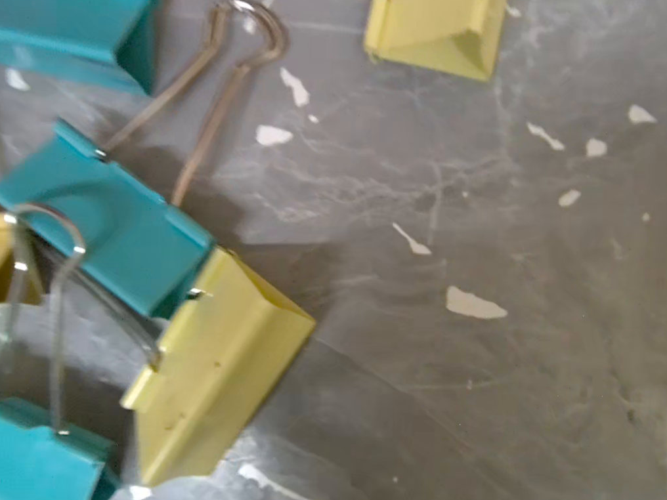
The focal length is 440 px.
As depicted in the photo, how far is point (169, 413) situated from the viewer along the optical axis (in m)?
0.106

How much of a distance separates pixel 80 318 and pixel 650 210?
0.537ft

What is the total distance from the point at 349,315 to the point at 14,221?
92mm

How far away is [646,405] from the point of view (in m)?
0.118

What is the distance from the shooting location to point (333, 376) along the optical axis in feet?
0.412

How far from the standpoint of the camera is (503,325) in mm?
122

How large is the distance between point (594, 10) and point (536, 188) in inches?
1.74

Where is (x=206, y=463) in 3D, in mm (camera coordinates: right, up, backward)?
(-34, -53, -113)

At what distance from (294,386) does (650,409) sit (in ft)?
0.316

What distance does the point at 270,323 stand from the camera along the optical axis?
0.100m

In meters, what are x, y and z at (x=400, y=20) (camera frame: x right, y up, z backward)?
(0.017, 0.053, -0.116)

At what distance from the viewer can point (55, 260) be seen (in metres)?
0.125

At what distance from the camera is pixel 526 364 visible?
121 millimetres

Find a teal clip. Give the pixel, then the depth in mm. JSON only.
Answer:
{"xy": [11, 449], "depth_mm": 116}

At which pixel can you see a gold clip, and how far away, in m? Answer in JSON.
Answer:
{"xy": [218, 367], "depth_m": 0.101}

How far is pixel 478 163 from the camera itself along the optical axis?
12.3cm
